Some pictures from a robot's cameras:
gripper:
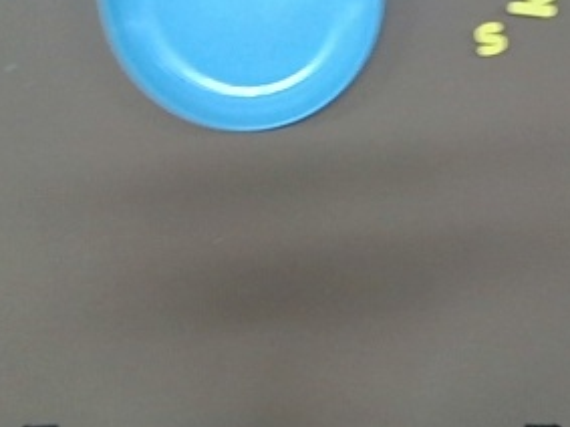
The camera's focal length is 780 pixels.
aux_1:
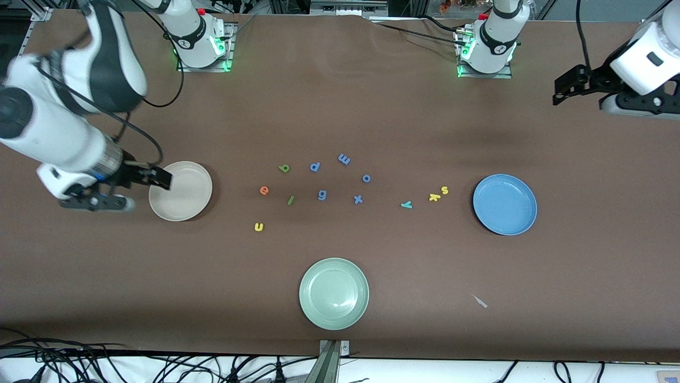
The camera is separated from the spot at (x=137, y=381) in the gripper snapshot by 66.5 centimetres.
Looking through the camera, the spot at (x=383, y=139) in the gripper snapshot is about 59.5 centimetres away.
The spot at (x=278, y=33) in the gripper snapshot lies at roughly 56.7 centimetres from the camera.
